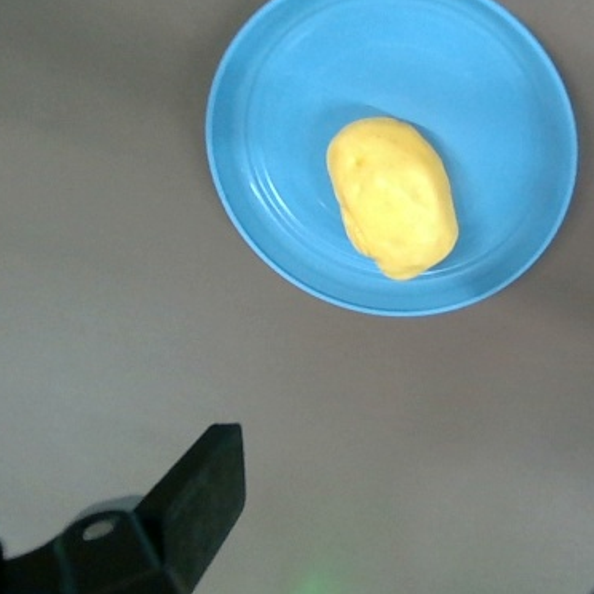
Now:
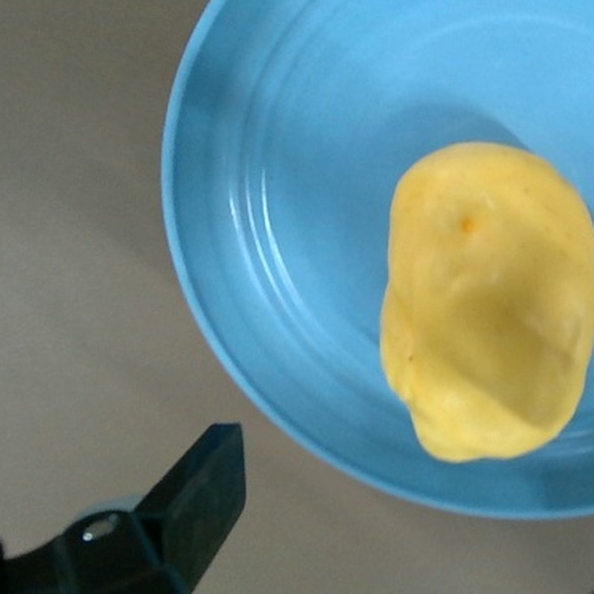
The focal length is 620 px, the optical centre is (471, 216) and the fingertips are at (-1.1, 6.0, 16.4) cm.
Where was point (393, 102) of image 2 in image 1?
[315, 111]
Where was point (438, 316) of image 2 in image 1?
[364, 209]
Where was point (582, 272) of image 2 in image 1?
[419, 164]
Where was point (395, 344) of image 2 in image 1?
[351, 229]
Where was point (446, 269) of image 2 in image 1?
[358, 185]
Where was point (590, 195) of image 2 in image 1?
[421, 123]
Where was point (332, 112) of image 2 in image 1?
[287, 124]
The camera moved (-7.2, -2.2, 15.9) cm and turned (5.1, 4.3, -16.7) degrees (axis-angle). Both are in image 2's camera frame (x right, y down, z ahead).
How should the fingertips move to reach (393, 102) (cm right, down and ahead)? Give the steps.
Match in image 1: (315, 111)
Lens distortion: small
Corrected for the turn = (315, 111) rotated by (-5.1, -4.3, 16.7) degrees = (297, 118)
Disparity in x = 297 - 393 = -96 px
Pixels from centre = 297 - 471 = -174 px
Depth = (focal length × move right - pixels from centre × move ahead) / disparity = (620 × (-7.2) - (-174) × 15.9) / (-96) = (-4464 - (-2766.6)) / (-96) = -1697.4 / (-96) = 17.7 cm
Right of the camera = (x - centre x) × depth / focal length = (393 - 471) × 17.7 / 620 = -2.2 cm
Down from the camera = (y - centre y) × depth / focal length = (102 - 216) × 17.7 / 620 = -3.3 cm
From the fingertips = (right, down, depth) - fingertips = (-2.2, -3.3, 17.7) - (-1.1, 6.0, 16.4) = (-1.1, -9.3, 1.3) cm
Would closing now pinch that exact spot? no
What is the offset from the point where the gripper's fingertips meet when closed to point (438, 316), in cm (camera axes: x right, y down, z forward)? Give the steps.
Match in image 1: (364, 209)
Lens distortion: small
Corrected for the turn = (364, 209) rotated by (-5.1, -4.3, 16.7) degrees = (315, 226)
Disparity in x = 315 - 438 = -123 px
Pixels from centre = 315 - 471 = -156 px
Depth = (focal length × move right - pixels from centre × move ahead) / disparity = (620 × (-7.2) - (-156) × 15.9) / (-123) = (-4464 - (-2480.4)) / (-123) = -1983.6 / (-123) = 16.1 cm
Right of the camera = (x - centre x) × depth / focal length = (438 - 471) × 16.1 / 620 = -0.9 cm
Down from the camera = (y - centre y) × depth / focal length = (316 - 216) × 16.1 / 620 = 2.6 cm
From the fingertips = (right, down, depth) - fingertips = (-0.9, 2.6, 16.1) - (-1.1, 6.0, 16.4) = (0.2, -3.4, -0.3) cm
Would closing now pinch that exact spot? no
